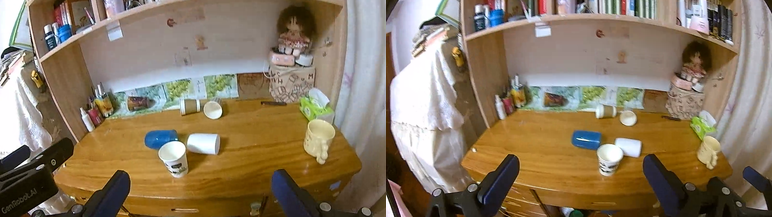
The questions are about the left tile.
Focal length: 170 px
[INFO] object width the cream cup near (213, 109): 7.6 cm
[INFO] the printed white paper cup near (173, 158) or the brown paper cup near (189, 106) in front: the printed white paper cup
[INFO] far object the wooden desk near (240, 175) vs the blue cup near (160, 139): the blue cup
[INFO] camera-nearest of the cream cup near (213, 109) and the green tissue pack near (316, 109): the green tissue pack
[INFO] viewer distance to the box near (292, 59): 59.3 cm
